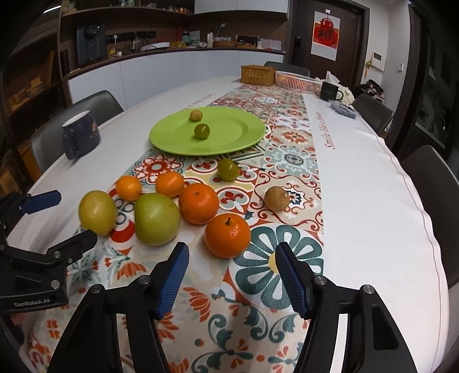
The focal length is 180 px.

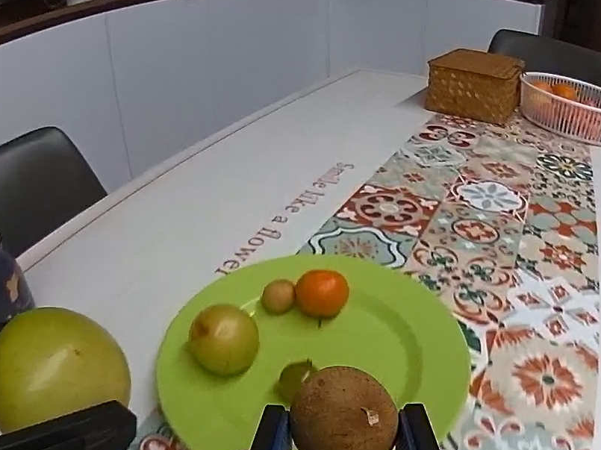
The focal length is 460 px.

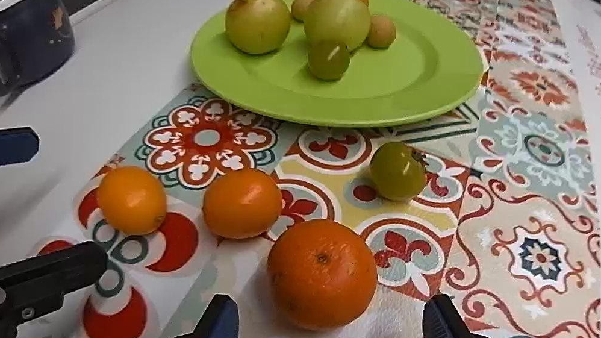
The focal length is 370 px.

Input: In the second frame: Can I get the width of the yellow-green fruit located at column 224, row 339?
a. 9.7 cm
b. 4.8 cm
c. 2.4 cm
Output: b
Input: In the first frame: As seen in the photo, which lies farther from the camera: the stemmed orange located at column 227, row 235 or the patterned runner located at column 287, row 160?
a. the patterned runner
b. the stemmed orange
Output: a
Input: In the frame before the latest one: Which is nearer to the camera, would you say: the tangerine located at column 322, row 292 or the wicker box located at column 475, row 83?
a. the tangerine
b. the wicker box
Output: a
